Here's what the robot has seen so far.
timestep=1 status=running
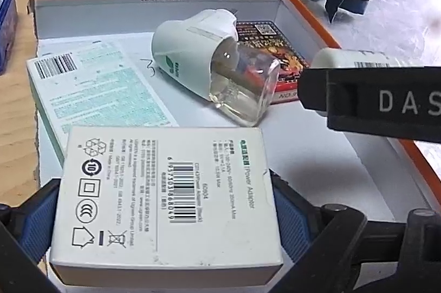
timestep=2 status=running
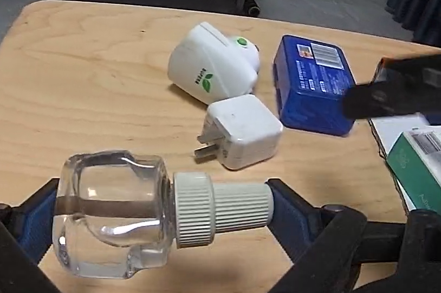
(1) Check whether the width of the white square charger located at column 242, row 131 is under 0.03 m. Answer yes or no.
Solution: no
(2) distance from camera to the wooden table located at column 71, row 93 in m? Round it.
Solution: 0.29
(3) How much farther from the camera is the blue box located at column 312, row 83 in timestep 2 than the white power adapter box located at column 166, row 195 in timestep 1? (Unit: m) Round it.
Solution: 0.15
